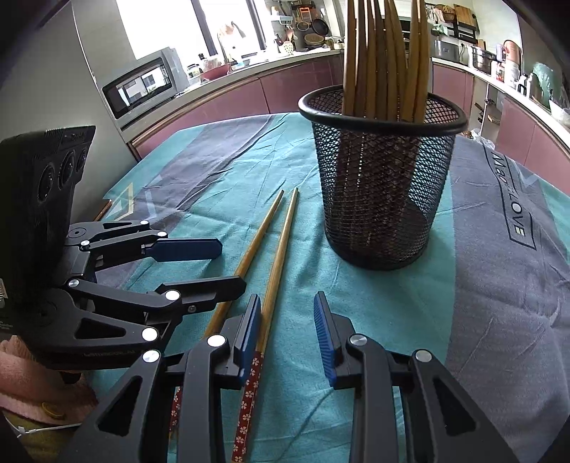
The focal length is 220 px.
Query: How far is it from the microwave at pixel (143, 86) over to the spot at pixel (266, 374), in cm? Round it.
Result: 101 cm.
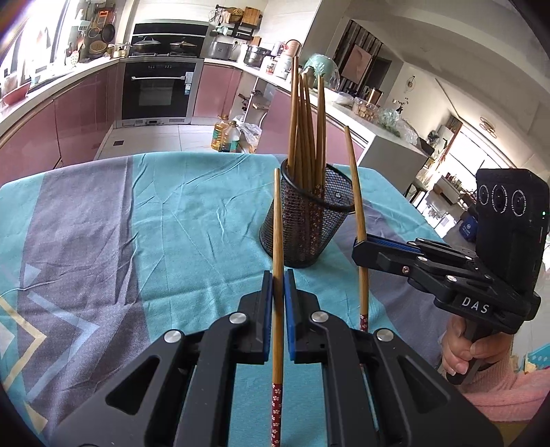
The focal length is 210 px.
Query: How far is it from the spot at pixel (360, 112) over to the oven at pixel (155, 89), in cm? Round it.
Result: 196 cm.
